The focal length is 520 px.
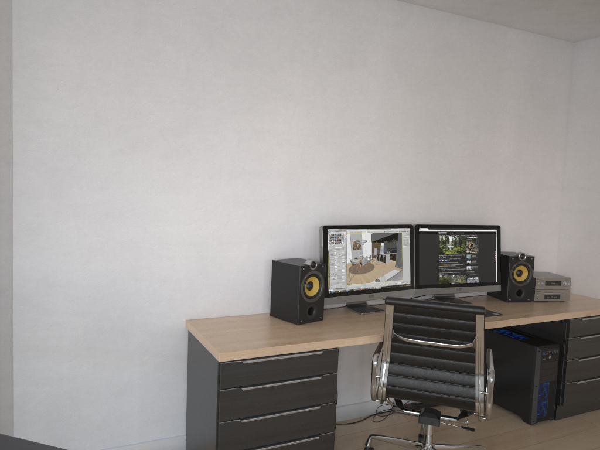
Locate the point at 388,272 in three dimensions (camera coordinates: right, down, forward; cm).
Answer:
(56, 30, 326)

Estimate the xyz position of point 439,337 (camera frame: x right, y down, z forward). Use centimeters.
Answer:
(68, 55, 253)

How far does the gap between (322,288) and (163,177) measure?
1.06 metres

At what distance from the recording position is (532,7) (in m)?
3.32

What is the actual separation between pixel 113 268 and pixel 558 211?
11.1 ft

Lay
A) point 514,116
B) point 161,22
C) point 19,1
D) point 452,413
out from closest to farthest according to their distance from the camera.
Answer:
point 19,1 < point 161,22 < point 452,413 < point 514,116

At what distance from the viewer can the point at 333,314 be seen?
10.1ft

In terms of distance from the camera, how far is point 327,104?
10.3 ft

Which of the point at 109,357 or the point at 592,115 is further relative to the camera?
the point at 592,115

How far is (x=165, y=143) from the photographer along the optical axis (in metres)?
2.72

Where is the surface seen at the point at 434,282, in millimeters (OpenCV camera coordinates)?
(890, 378, 3439)

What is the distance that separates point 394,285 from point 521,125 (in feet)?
5.43

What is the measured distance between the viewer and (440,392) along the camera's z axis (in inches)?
101

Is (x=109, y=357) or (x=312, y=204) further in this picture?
(x=312, y=204)

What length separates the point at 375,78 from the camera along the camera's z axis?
3269 millimetres

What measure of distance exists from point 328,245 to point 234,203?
594 mm

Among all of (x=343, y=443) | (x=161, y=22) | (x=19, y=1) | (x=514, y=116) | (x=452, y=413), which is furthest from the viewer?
(x=514, y=116)

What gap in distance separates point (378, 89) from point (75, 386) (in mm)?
2425

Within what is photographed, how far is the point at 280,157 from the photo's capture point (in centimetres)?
302

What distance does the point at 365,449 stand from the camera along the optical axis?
115 inches

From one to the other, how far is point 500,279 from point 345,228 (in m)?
1.31

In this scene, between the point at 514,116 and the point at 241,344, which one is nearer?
the point at 241,344

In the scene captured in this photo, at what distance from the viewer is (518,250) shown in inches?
157
